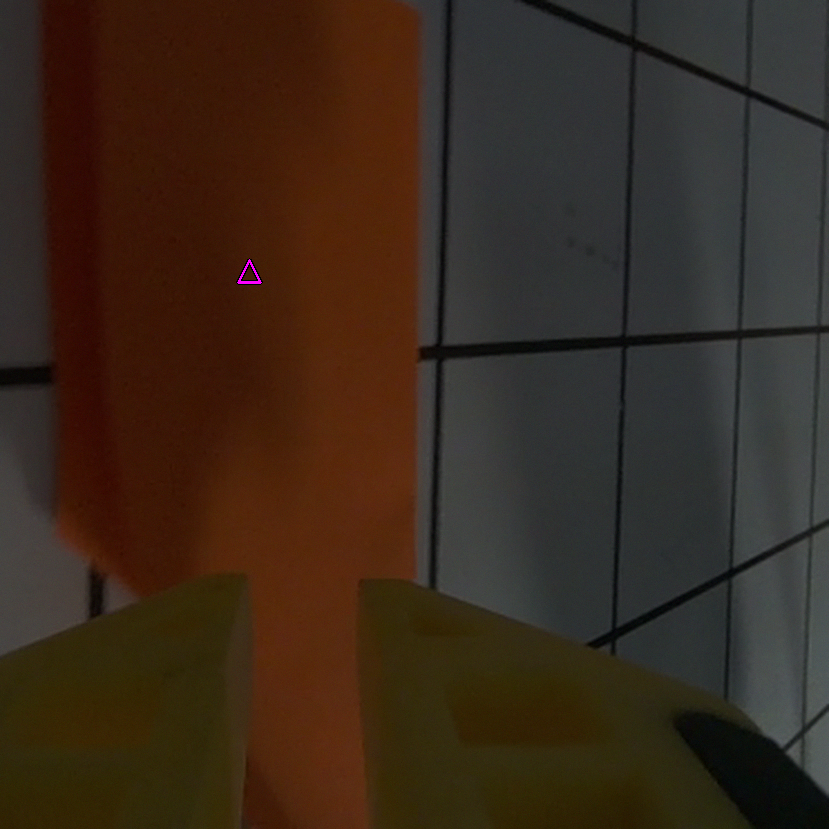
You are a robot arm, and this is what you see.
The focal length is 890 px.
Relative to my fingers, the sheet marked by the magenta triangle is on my left.
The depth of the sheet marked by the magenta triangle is 0.185 m.
